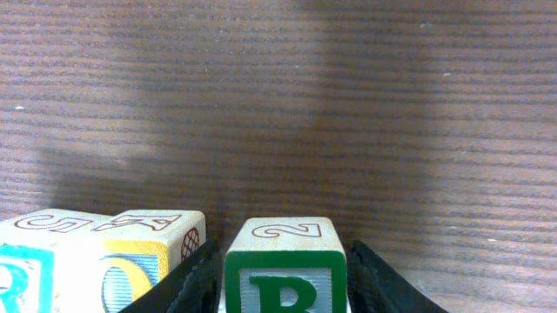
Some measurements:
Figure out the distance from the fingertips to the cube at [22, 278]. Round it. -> I estimate 3 in.
